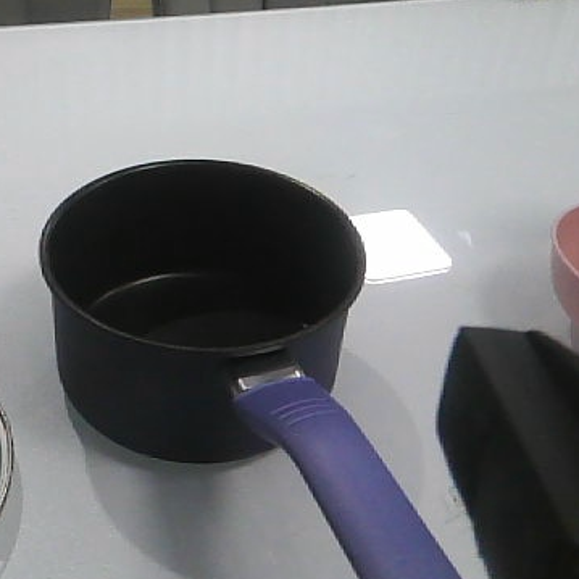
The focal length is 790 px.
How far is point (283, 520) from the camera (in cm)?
37.9
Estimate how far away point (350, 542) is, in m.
0.263
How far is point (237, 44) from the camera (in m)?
0.886
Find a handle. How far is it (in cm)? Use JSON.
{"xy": [408, 576], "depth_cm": 24.8}
